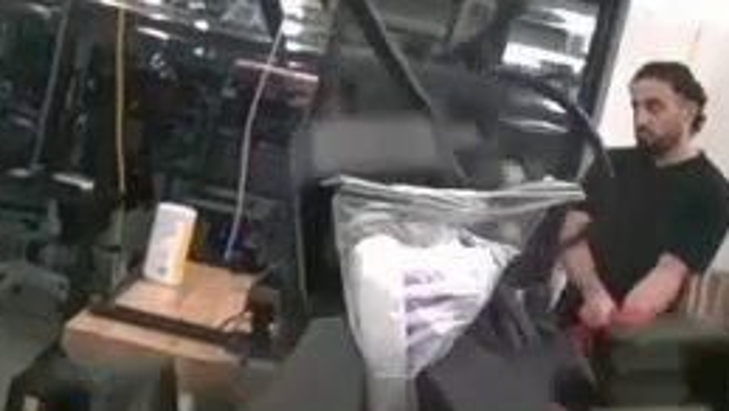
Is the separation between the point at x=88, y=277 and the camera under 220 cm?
No
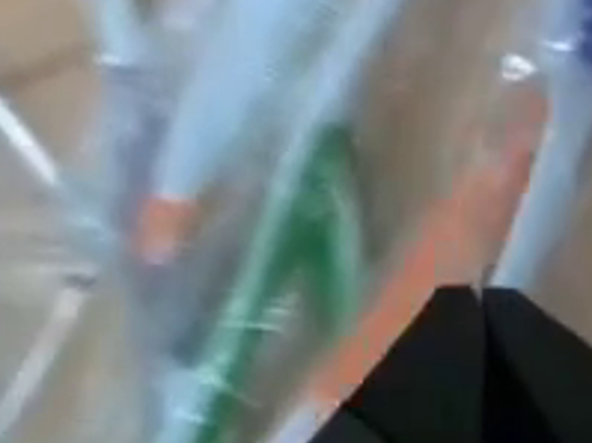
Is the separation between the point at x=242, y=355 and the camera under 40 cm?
Yes
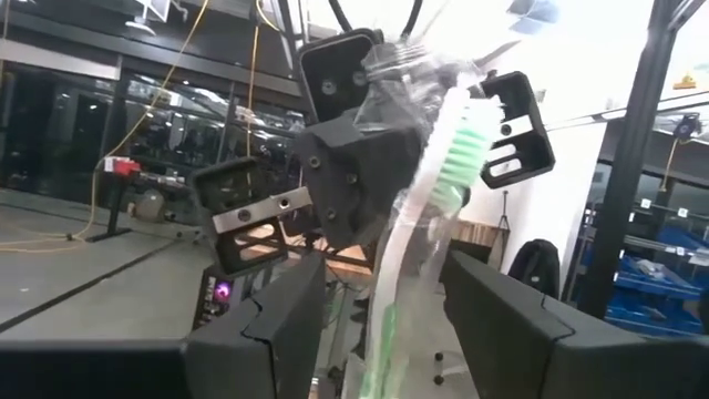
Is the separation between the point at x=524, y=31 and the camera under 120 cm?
No
